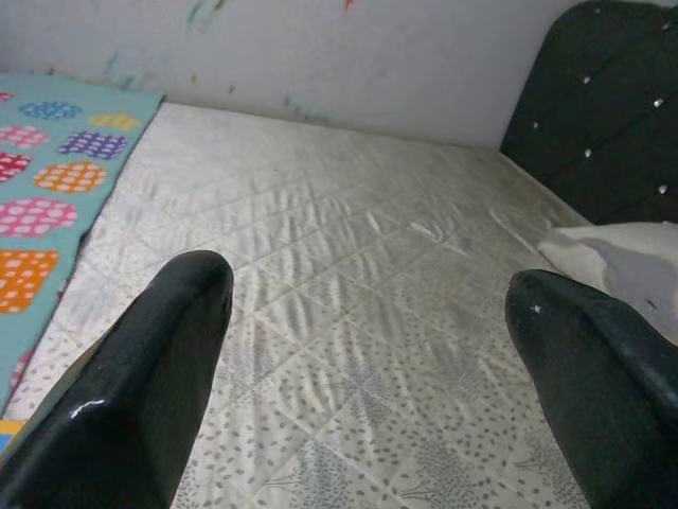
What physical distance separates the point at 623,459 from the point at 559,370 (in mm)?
18

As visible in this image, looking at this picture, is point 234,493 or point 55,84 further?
point 55,84

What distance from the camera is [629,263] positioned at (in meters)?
0.842

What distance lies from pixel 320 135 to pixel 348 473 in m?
1.141

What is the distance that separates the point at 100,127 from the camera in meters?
1.073

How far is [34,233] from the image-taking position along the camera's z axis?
0.695 m

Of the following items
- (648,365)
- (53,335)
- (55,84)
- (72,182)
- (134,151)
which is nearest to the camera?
(648,365)

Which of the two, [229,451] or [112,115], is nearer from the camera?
[229,451]

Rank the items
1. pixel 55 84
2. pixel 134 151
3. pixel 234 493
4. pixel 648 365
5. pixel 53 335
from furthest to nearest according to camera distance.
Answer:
1. pixel 55 84
2. pixel 134 151
3. pixel 53 335
4. pixel 234 493
5. pixel 648 365

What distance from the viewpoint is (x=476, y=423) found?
0.567m

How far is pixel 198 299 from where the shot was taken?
0.080 m

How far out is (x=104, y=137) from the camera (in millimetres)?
1034

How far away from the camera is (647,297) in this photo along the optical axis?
789 mm

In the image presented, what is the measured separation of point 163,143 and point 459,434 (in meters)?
0.961

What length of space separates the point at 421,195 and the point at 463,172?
1.025ft

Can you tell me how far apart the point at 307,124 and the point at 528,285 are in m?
1.462

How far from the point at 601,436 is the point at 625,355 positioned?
0.046ft

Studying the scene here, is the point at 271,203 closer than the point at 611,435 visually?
No

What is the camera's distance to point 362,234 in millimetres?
919

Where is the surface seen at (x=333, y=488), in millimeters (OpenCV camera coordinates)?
(-13, 249, 457)

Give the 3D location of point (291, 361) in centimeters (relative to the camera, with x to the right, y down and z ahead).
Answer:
(-7.3, 14.6, 59.1)

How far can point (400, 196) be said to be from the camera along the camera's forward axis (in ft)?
3.724

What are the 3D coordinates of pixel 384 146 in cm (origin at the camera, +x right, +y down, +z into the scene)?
(13.2, -36.2, 145.4)
